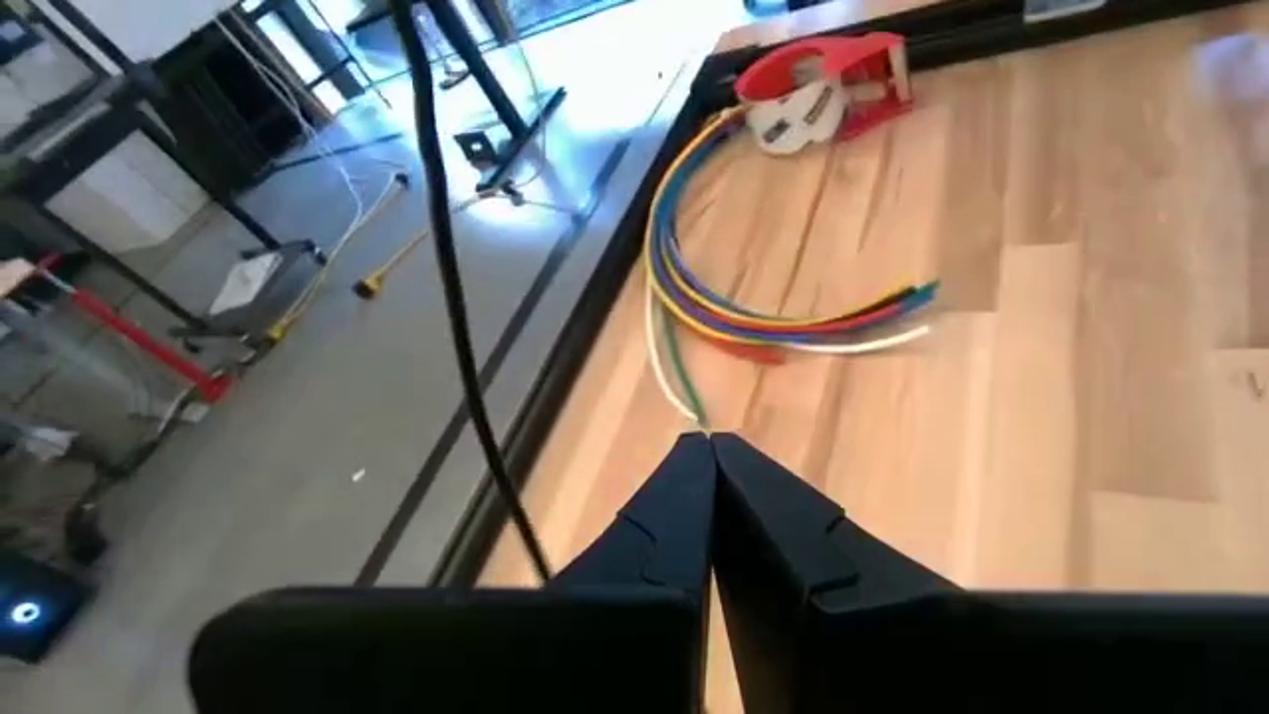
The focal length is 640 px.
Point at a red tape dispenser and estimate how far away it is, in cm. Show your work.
Position in the image: (825, 86)
Edge pixels: (747, 109), (906, 68)
Size in the image = √((906 - 747)² + (109 - 68)²) = 164 px
Real size ≈ 12.5 cm
Depth = focal length × real size / size in the image = 640 × 12.5 / 164 = 48.8 cm
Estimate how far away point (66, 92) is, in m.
2.444
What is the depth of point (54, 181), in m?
2.341
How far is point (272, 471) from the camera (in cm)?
213.2
